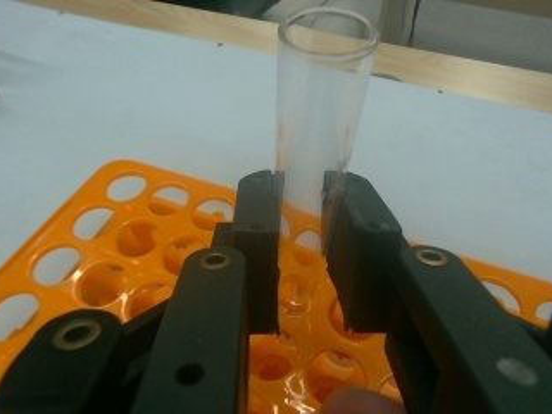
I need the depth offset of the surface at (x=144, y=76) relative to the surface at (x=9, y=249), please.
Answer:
My estimate is 0.112 m.
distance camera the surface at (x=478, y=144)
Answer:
That's 0.256 m.
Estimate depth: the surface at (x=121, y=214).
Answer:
Maybe 0.160 m.
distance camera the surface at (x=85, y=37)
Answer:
Maybe 0.369 m.
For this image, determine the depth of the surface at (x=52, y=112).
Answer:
The depth is 0.288 m.
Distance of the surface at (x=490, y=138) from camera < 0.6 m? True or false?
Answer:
true
